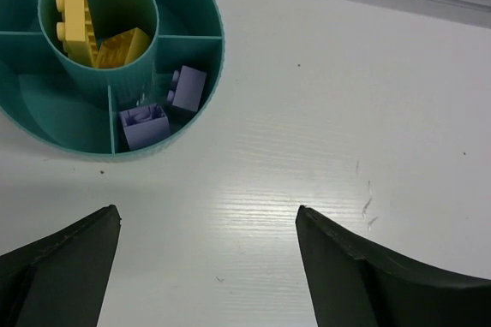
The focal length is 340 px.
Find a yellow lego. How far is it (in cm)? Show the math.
Position in the image: (74, 31)
Endpoints: (56, 28), (91, 21)
Size in pixels = √((91 - 56)² + (28 - 21)²) = 36 px
Physical size ≈ 1.9 cm
Distance from the camera = focal length · physical size / size in pixels = 340 · 1.9 / 36 = 17.9 cm
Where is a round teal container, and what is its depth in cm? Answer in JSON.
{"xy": [65, 102], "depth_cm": 25.9}
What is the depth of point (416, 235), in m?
0.351
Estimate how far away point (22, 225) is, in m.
0.270
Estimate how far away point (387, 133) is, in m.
0.350
